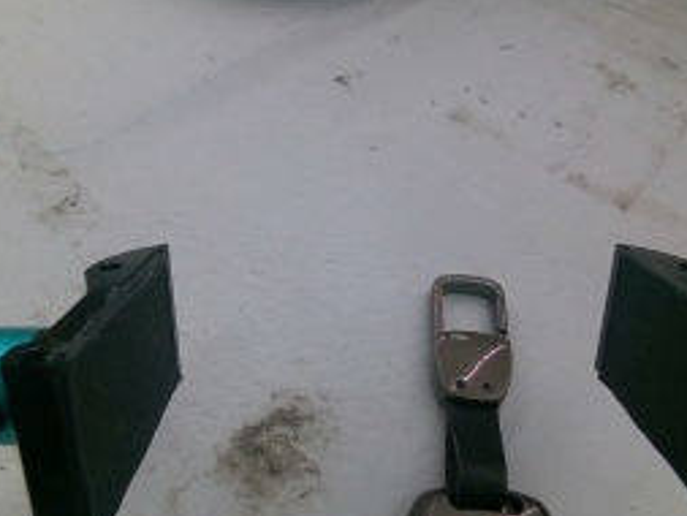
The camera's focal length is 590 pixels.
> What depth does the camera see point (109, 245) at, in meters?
0.187 m.
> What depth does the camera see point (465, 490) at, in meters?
0.127 m.
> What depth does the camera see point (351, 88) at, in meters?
0.245 m.
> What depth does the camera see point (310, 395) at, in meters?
0.157 m.
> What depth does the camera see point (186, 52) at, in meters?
0.257 m.
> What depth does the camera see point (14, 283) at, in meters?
0.176 m.
